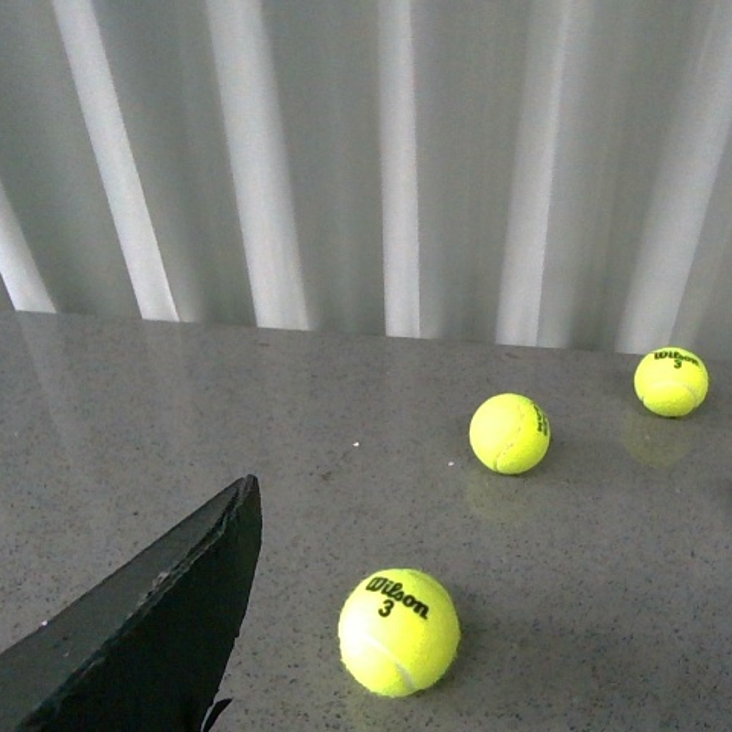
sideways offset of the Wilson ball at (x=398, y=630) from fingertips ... 3.5 cm left
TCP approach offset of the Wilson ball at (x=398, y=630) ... 13.1 cm
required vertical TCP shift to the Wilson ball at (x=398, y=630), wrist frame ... 20.6 cm down
